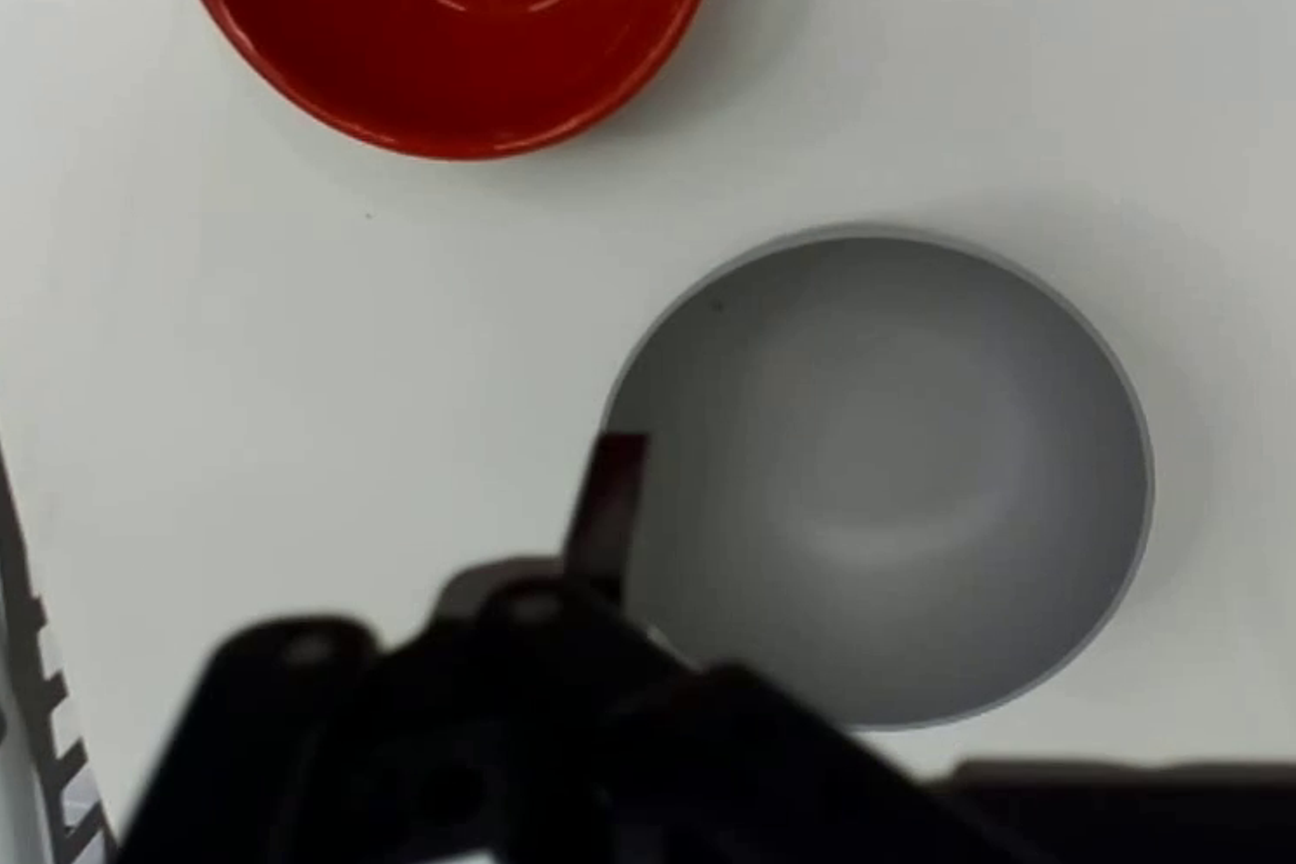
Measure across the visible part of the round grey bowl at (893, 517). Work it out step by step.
Real span ≈ 17.4 cm
Edge pixels: (628, 365), (1128, 582)
Span in pixels = √((1128 − 628)² + (582 − 365)²) = 545 px
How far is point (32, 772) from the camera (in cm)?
54.0
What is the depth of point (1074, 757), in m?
0.500
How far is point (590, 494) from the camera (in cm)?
13.9
